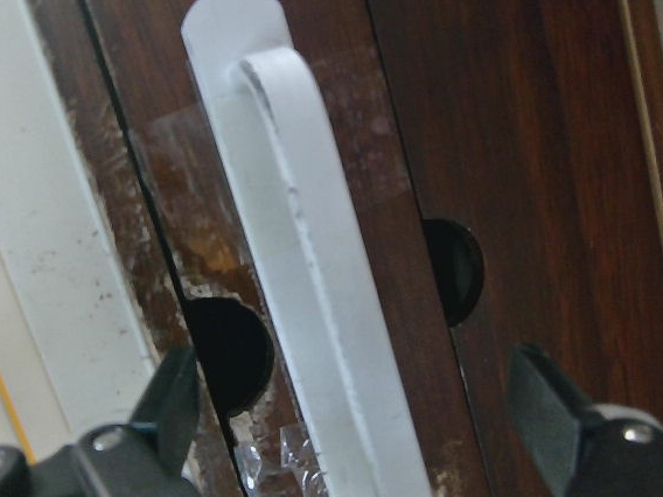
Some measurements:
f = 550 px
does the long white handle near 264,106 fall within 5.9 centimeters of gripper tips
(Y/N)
N.
